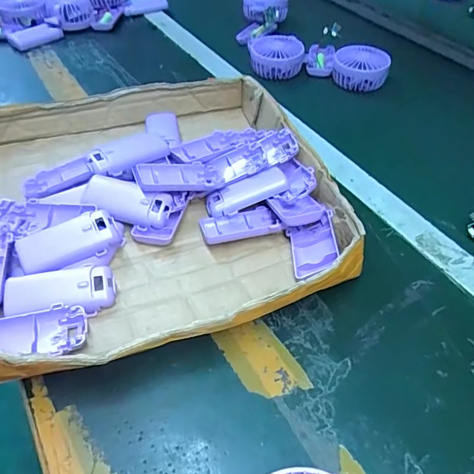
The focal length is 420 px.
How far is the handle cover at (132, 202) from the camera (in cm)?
44.4
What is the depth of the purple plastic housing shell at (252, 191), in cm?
47.5
